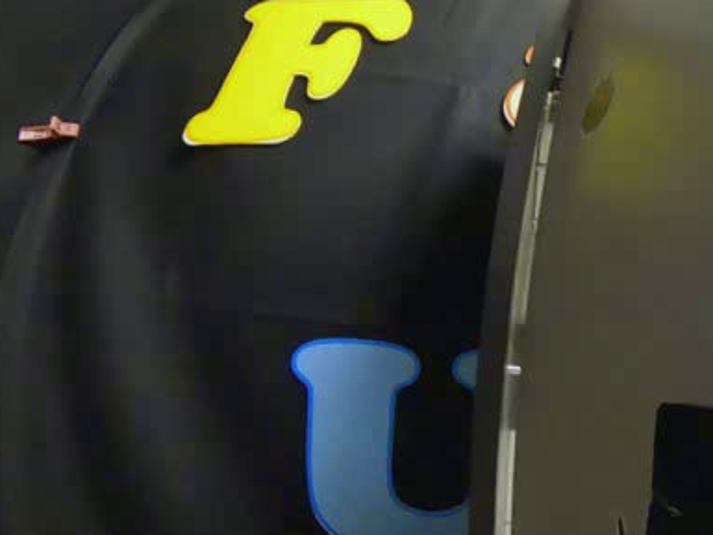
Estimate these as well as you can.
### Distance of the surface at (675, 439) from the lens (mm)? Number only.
94

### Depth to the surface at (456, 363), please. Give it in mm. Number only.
431

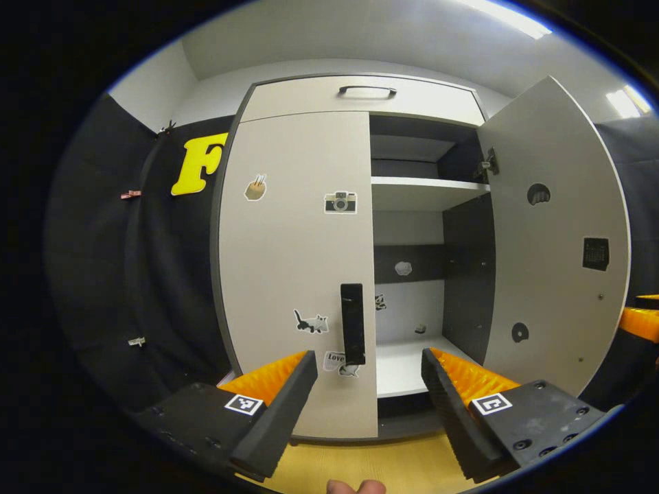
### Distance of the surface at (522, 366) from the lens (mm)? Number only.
206

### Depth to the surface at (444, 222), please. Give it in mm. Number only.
609

